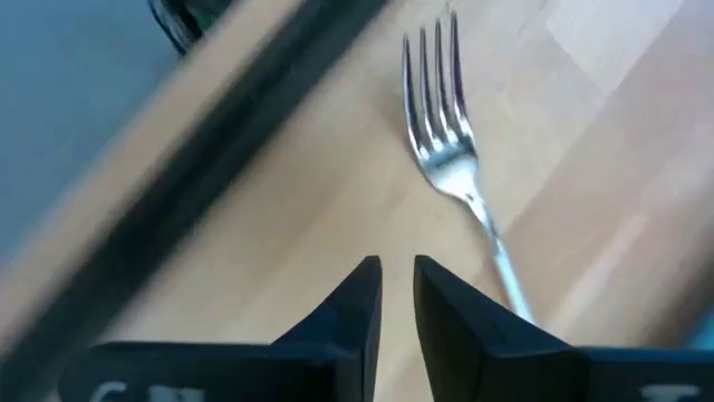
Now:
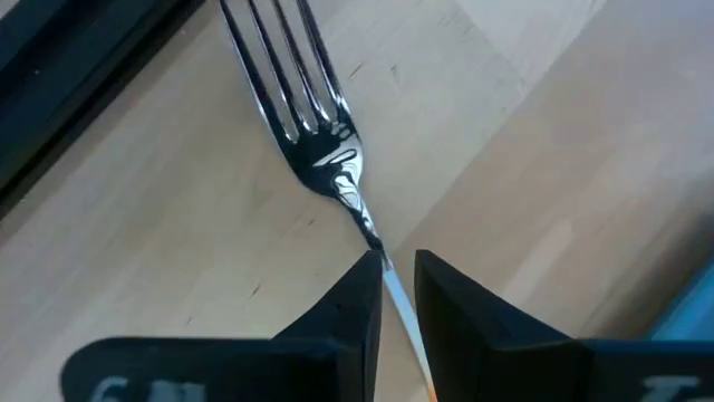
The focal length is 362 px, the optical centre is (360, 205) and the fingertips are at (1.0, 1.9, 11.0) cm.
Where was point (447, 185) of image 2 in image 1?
[542, 183]
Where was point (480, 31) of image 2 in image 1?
[567, 54]
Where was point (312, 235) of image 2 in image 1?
[437, 226]
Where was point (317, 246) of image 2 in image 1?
[440, 236]
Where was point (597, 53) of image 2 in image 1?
[662, 66]
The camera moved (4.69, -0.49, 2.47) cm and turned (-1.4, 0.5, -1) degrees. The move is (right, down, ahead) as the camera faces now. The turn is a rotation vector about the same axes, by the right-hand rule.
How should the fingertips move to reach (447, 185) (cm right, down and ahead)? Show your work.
Same point in image 1: (542, 183)
Lens distortion: small
Without the rotation = (542, 183) rotated by (1.4, -0.5, 1) degrees = (539, 177)
Parallax in x = 539 - 447 = 92 px
Pixels from centre = 539 - 360 = 179 px
Depth = (focal length × move right - pixels from centre × move ahead) / parallax = (362 × 4.69 - 179 × 2.47) / 92 = (1697.78 - 442.13) / 92 = 1255.65 / 92 = 13.6 cm
Right of the camera = (x - centre x) × depth / focal length = (447 - 360) × 13.6 / 362 = 3.3 cm
Down from the camera = (y - centre y) × depth / focal length = (185 - 205) × 13.6 / 362 = -0.8 cm
Offset = (right, down, depth) - fingertips = (3.3, -0.8, 13.6) - (1.0, 1.9, 11.0) = (2.3, -2.7, 2.6) cm
Is that point where the fingertips would close? no
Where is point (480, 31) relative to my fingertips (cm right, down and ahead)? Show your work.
Same point in image 1: (567, 54)
Lens distortion: small
Without the rotation = (567, 54) rotated by (1.4, -0.5, 1) degrees = (568, 48)
Parallax in x = 568 - 480 = 88 px
Pixels from centre = 568 - 360 = 208 px
Depth = (focal length × move right - pixels from centre × move ahead) / parallax = (362 × 4.69 - 208 × 2.47) / 88 = (1697.78 - 513.76) / 88 = 1184.02 / 88 = 13.5 cm
Right of the camera = (x - centre x) × depth / focal length = (480 - 360) × 13.5 / 362 = 4.5 cm
Down from the camera = (y - centre y) × depth / focal length = (31 - 205) × 13.5 / 362 = -6.5 cm
Offset = (right, down, depth) - fingertips = (4.5, -6.5, 13.5) - (1.0, 1.9, 11.0) = (3.5, -8.4, 2.5) cm
Is that point where the fingertips would close? no
